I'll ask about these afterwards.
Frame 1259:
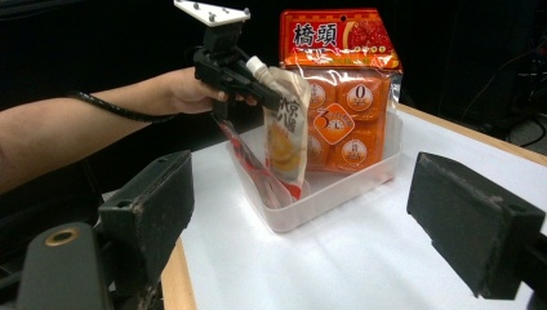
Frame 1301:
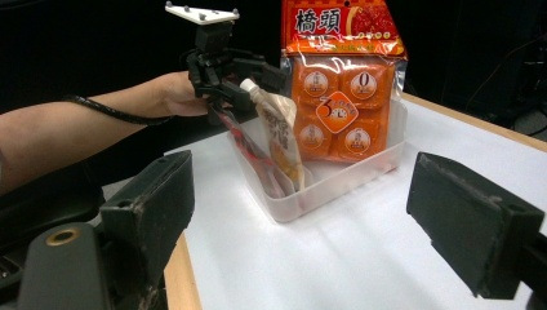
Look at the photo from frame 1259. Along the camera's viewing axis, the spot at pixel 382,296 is 28cm out.
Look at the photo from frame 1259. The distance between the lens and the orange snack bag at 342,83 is 42cm.
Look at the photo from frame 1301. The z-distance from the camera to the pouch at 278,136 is 34cm.
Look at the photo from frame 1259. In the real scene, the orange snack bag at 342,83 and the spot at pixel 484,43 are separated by 127cm, point to point.
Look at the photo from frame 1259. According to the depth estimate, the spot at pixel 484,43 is 126cm from the camera.
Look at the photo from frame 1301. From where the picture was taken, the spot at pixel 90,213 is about 42cm away.
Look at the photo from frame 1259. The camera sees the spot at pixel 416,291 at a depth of 28cm.
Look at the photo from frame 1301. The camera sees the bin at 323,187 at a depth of 36cm.
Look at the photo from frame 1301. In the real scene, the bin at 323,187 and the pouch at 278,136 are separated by 9cm, point to point.
